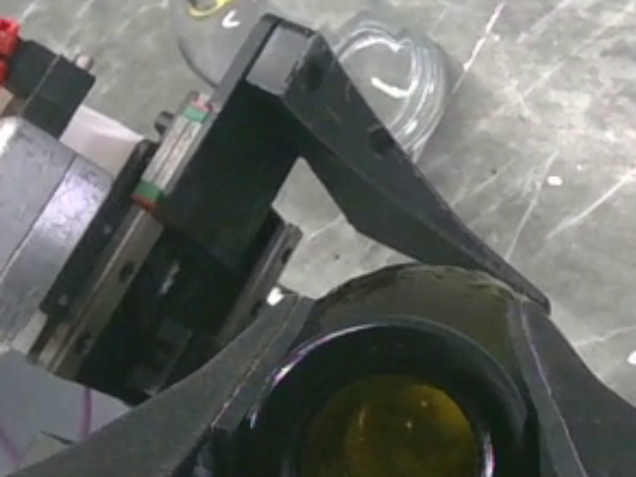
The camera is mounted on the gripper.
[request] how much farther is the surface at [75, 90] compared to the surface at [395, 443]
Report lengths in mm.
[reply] ~97 millimeters
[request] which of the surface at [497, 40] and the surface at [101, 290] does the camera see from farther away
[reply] the surface at [497, 40]
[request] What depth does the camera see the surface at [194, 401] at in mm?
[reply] ~99 millimeters
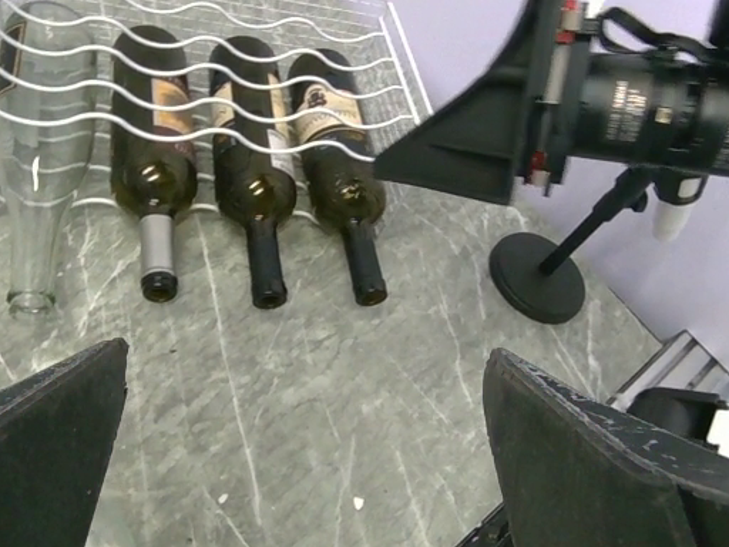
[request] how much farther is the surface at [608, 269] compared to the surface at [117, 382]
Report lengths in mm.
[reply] ~637 millimeters
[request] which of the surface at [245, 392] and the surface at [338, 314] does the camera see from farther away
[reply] the surface at [338, 314]
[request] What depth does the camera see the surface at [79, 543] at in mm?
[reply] ~118 millimeters
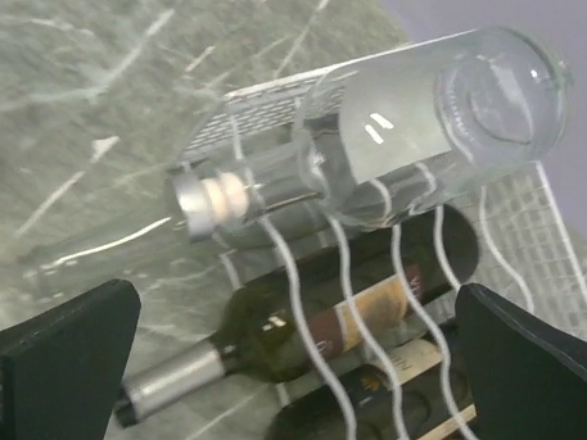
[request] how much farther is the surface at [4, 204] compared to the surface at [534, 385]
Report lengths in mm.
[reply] ~275 millimeters
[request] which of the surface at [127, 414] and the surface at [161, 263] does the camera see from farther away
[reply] the surface at [161, 263]
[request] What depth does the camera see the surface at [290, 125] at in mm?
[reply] ~363 millimeters
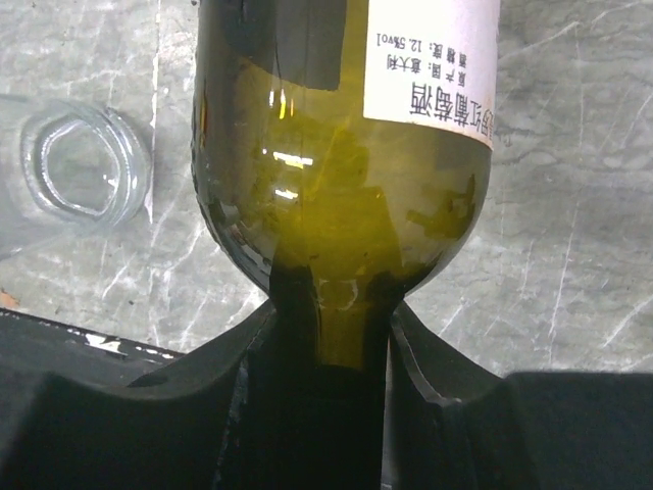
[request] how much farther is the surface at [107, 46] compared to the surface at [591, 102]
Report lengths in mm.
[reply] ~63 millimeters
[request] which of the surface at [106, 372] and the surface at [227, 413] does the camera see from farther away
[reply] the surface at [106, 372]
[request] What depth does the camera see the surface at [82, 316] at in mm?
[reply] ~368 millimeters
